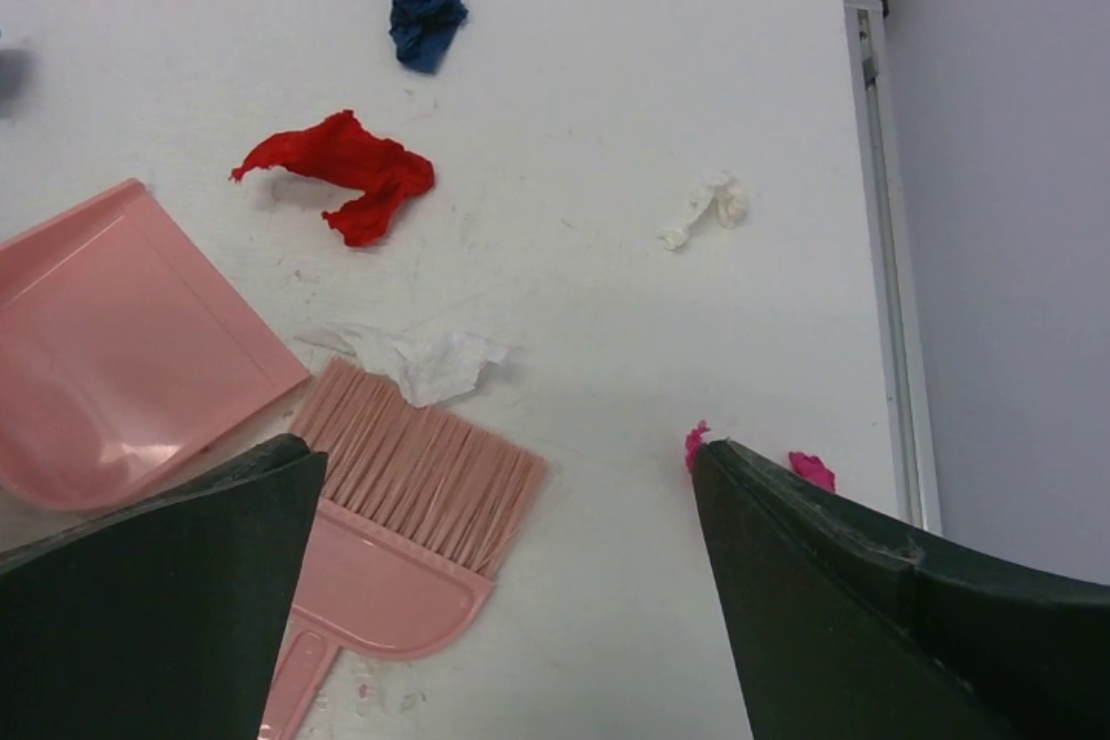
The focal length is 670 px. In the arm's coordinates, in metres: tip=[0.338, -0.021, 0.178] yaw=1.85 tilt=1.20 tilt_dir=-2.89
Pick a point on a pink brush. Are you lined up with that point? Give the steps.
Pink brush: pixel (429, 489)
Where the gripper would land if it went straight down: (477, 525)
Error right in the image ≈ -0.022 m
Error up in the image ≈ 0.017 m
Image right, in the arm's axes = (cos(yaw), sin(yaw)) = (cos(1.85), sin(1.85)) = (-0.276, 0.961)
Image up, in the arm's axes = (-sin(yaw), cos(yaw)) = (-0.961, -0.276)
Move = error right × image right + error up × image up = -0.022 × (-0.276, 0.961) + 0.017 × (-0.961, -0.276) = (-0.010, -0.026) m
Goal = tip + move = (0.338, -0.021) + (-0.010, -0.026) = (0.328, -0.047) m
Distance to move = √((-0.010)² + (-0.026)²) = 0.028 m
Lined up (within 0.02 m)? 0.028 ≥ 0.02, so no
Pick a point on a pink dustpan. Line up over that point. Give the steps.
Pink dustpan: pixel (93, 353)
Where the gripper would land if it went straight down: (477, 525)
Error right in the image ≈ -0.188 m
Error up in the image ≈ 0.079 m
Image right, in the arm's axes = (cos(yaw), sin(yaw)) = (cos(1.85), sin(1.85)) = (-0.276, 0.961)
Image up, in the arm's axes = (-sin(yaw), cos(yaw)) = (-0.961, -0.276)
Move = error right × image right + error up × image up = -0.188 × (-0.276, 0.961) + 0.079 × (-0.961, -0.276) = (-0.024, -0.202) m
Goal = tip + move = (0.338, -0.021) + (-0.024, -0.202) = (0.314, -0.223) m
Distance to move = √((-0.024)² + (-0.202)²) = 0.203 m
Lined up before moving (within 0.02 m)? 0.203 ≥ 0.02, so no
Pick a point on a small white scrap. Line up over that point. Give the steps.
Small white scrap: pixel (720, 191)
Where the gripper would land if it went straight down: (477, 525)
Error right in the image ≈ 0.129 m
Error up in the image ≈ 0.178 m
Image right, in the arm's axes = (cos(yaw), sin(yaw)) = (cos(1.85), sin(1.85)) = (-0.276, 0.961)
Image up, in the arm's axes = (-sin(yaw), cos(yaw)) = (-0.961, -0.276)
Move = error right × image right + error up × image up = 0.129 × (-0.276, 0.961) + 0.178 × (-0.961, -0.276) = (-0.207, 0.075) m
Goal = tip + move = (0.338, -0.021) + (-0.207, 0.075) = (0.131, 0.054) m
Distance to move = √((-0.207)² + 0.075²) = 0.220 m
Lined up before moving (within 0.02 m)? 0.220 ≥ 0.02, so no
